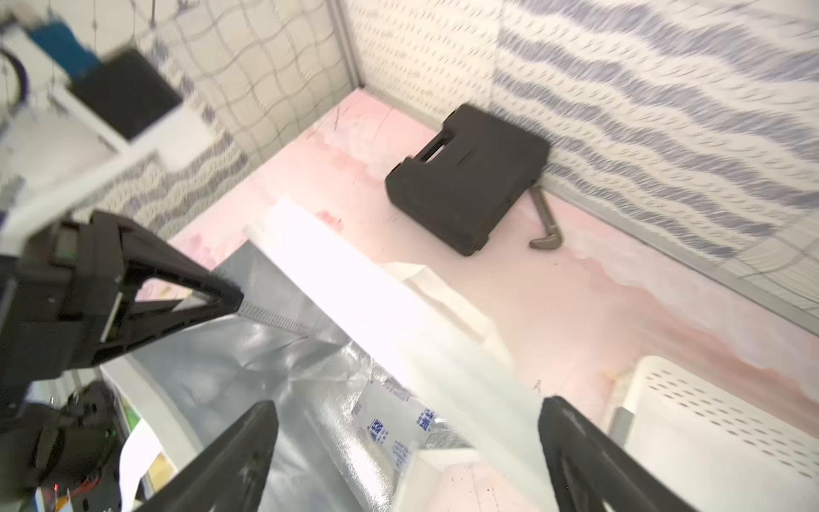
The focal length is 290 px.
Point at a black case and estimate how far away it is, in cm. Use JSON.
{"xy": [459, 190], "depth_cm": 45.6}
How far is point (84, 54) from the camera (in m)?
0.119
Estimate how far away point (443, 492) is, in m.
0.337
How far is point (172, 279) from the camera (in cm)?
16.5
